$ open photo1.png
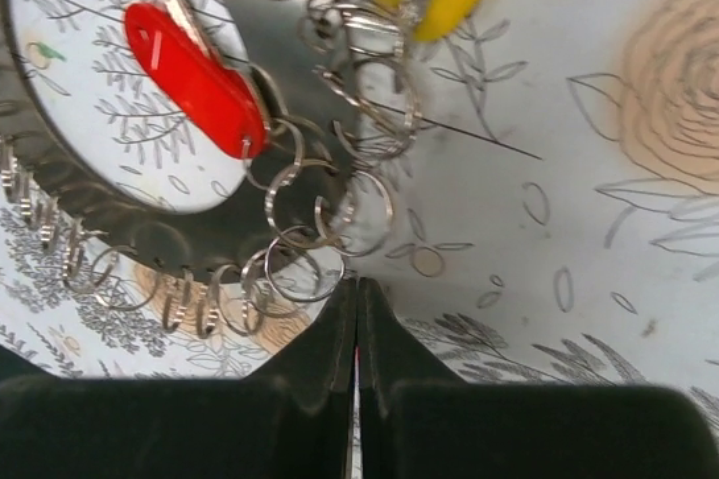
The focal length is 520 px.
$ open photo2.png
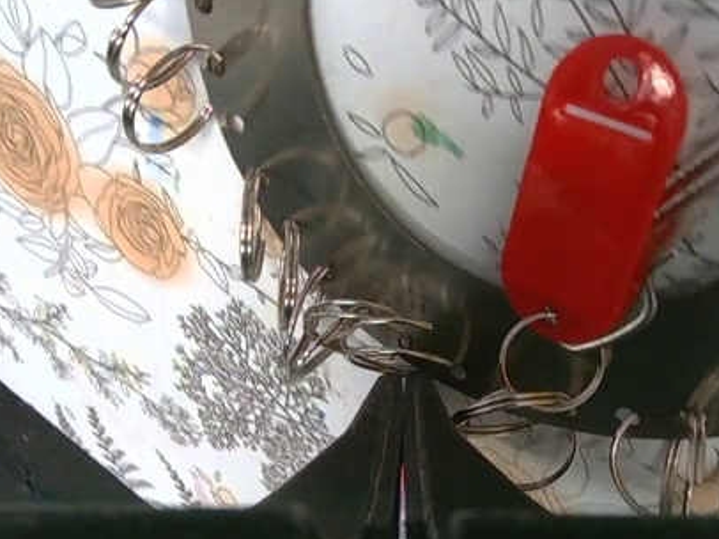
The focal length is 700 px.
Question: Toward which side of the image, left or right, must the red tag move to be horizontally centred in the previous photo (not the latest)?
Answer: right

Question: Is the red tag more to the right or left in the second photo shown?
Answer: right

